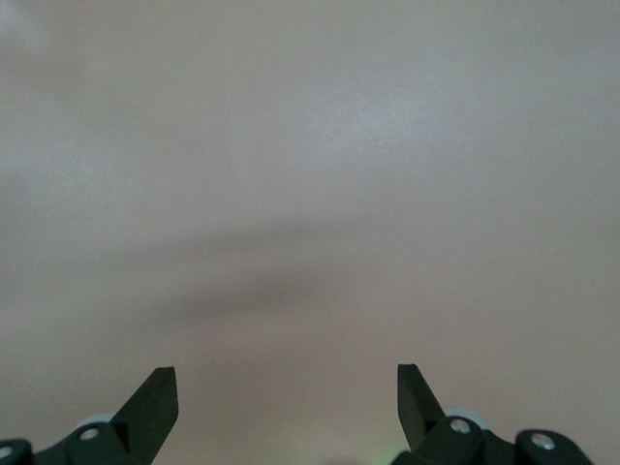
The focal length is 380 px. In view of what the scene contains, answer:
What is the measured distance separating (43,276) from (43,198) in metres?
0.14

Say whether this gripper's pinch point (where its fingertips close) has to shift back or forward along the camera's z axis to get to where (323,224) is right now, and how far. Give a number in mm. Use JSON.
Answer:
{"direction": "forward", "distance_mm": 452}

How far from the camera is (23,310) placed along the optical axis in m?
0.66

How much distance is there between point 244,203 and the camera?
2.012ft

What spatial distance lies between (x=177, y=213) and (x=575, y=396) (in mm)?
764

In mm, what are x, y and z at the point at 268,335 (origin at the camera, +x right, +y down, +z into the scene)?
(-76, 177, 654)

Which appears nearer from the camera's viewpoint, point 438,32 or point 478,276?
point 438,32

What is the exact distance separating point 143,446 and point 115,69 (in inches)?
24.22

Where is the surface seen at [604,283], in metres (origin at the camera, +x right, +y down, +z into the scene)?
(0.488, 0.082, 0.620)

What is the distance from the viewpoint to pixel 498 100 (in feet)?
1.88

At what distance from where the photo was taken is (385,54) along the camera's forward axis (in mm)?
563

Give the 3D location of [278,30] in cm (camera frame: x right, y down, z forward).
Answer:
(-5.1, -30.7, 56.2)

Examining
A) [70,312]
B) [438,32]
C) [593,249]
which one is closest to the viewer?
[438,32]

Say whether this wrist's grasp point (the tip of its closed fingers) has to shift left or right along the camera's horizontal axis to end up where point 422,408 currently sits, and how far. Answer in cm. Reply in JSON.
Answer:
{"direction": "right", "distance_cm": 4.5}

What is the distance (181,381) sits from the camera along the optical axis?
0.67m

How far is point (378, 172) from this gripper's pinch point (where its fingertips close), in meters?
0.48

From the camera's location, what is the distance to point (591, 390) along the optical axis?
2.155 feet

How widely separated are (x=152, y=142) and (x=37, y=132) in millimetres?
190

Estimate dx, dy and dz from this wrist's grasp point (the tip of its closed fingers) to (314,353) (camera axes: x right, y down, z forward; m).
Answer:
(0.014, 0.149, 0.494)

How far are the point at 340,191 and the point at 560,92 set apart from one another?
0.37m

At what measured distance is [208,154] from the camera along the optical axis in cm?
60.0

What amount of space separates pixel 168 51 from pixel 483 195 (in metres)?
0.55

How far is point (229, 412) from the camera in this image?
0.68 meters

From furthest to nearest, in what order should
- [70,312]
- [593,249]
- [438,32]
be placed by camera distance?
[70,312]
[593,249]
[438,32]

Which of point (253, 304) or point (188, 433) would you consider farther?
point (188, 433)

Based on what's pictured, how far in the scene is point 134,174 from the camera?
2.002 feet

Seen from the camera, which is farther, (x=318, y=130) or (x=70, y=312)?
(x=70, y=312)
